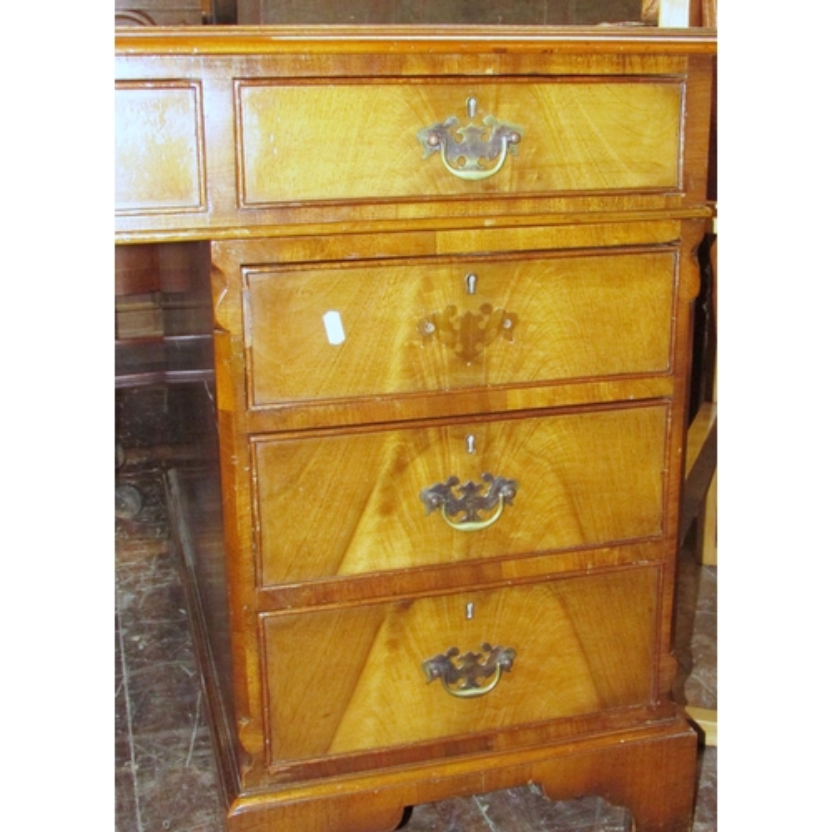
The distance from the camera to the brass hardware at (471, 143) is 145 cm.
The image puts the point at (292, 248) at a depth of 144 cm.
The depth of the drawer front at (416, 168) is 145 cm.
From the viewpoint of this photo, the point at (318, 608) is 154 cm away.
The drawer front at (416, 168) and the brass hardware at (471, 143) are 5 cm apart.
